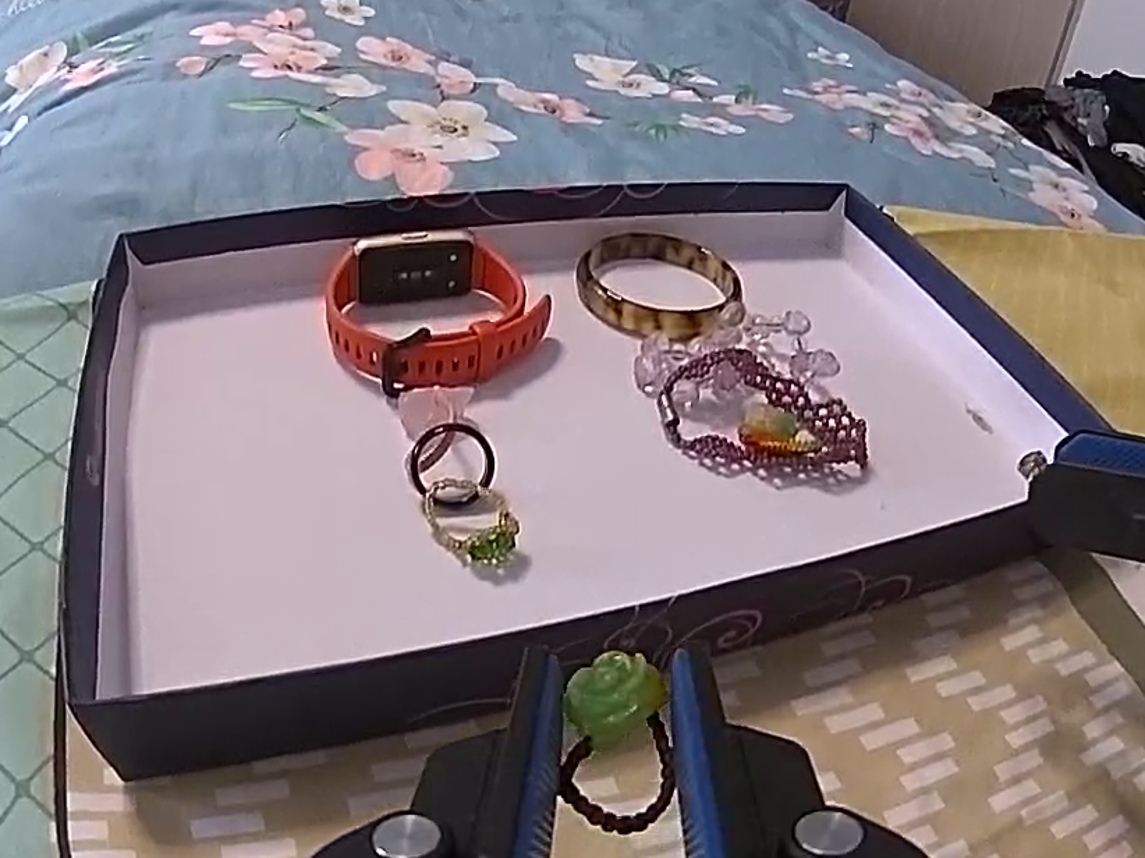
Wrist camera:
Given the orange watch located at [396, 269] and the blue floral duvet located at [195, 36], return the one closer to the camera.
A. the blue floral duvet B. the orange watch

B. the orange watch

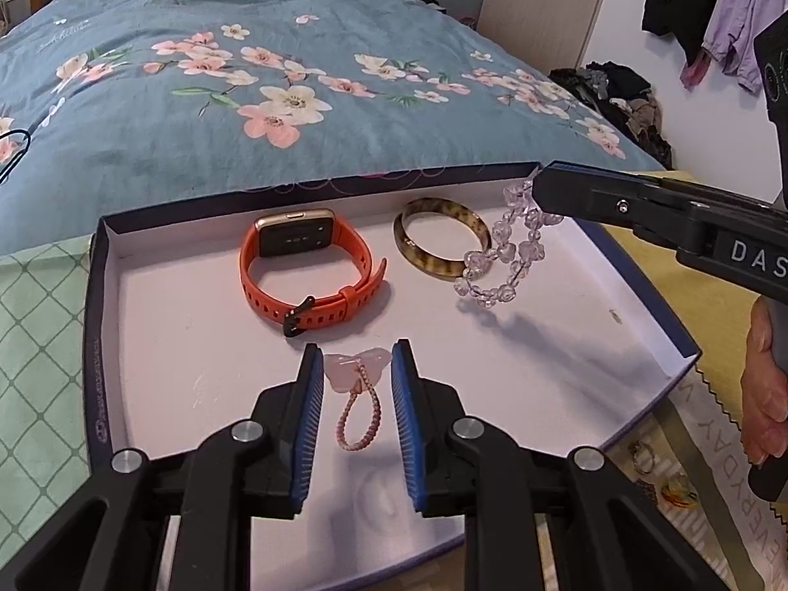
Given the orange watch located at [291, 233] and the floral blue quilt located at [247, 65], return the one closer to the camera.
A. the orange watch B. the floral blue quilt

A. the orange watch

